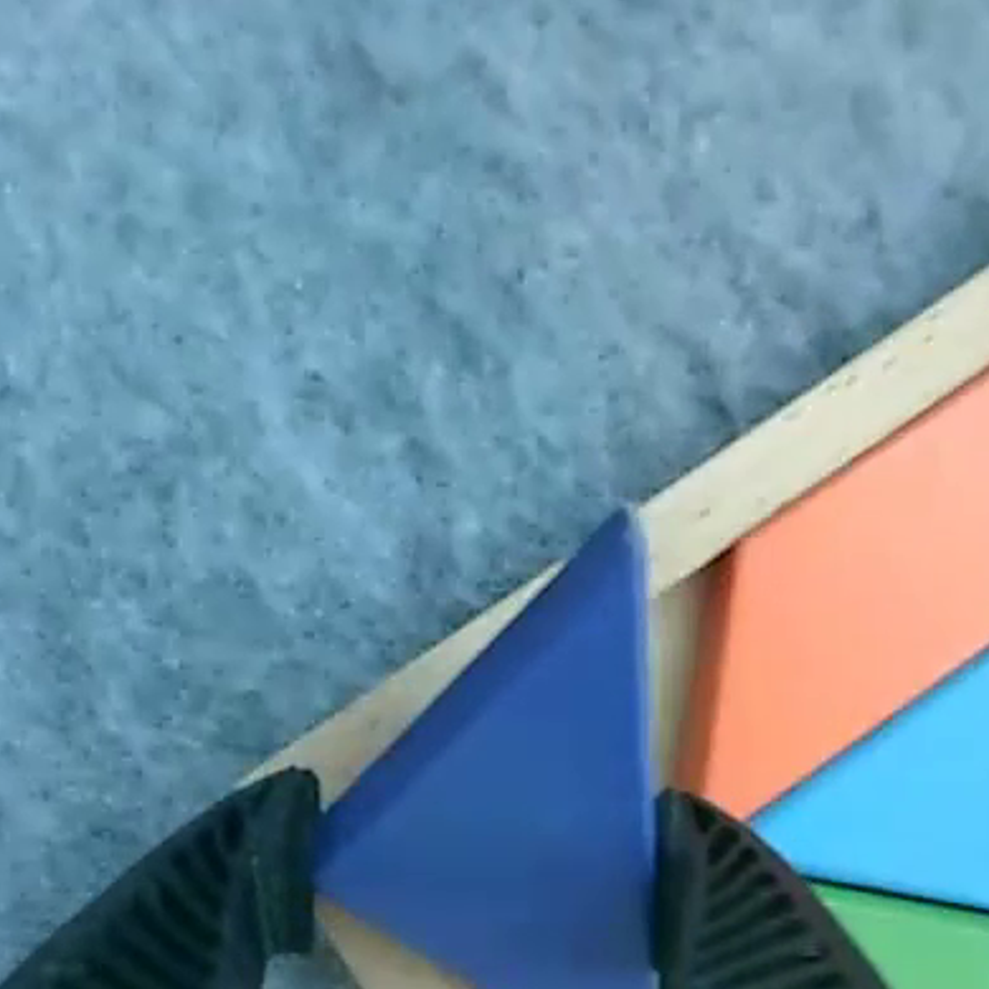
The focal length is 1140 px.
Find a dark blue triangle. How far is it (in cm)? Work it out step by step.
Pixel: (518, 802)
Edge pixels: (342, 801), (653, 795)
Size in pixels = sqrt((653 - 342)^2 + (801 - 795)^2) = 311 px
Real size: about 3.0 cm
Distance from the camera = focal length * real size / size in pixels = 1140 * 3.0 / 311 = 11.0 cm
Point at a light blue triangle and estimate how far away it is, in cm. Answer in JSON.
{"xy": [939, 789], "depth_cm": 12.4}
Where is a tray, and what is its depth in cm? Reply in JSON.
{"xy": [891, 396], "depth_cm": 12.8}
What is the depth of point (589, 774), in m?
0.103
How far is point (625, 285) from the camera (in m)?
0.136
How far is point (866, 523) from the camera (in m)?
0.126
